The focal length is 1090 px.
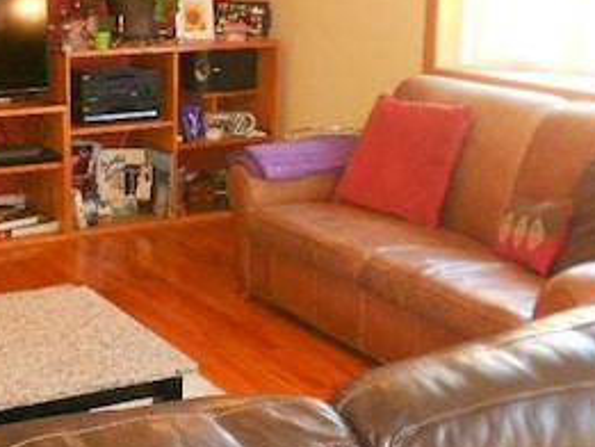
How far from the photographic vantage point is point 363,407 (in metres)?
1.25

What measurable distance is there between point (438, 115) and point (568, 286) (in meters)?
1.34

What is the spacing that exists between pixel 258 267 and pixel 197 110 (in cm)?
147

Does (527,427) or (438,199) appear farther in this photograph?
(438,199)

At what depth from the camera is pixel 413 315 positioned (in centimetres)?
368

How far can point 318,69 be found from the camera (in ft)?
18.4

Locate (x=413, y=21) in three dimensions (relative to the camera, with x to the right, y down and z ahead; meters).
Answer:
(0.52, -0.91, 4.98)

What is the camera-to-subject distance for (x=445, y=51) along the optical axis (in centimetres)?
490

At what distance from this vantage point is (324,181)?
453 centimetres

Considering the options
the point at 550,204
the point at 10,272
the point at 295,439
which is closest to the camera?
the point at 295,439

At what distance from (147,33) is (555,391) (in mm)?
4416

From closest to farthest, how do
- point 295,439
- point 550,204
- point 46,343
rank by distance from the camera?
point 295,439
point 46,343
point 550,204

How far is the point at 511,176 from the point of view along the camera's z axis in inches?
161

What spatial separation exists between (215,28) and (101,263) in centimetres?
154

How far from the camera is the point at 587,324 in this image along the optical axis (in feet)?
4.74

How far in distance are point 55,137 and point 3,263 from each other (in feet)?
2.39

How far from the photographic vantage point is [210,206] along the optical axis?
5848 mm

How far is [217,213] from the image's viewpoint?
585 cm

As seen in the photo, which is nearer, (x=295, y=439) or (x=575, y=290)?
(x=295, y=439)

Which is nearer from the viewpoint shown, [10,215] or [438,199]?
[438,199]

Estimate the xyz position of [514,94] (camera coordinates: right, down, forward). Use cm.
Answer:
(81, -49, 425)

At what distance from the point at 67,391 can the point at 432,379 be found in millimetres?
1435

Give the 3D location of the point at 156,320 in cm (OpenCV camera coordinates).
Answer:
(-57, 39, 434)
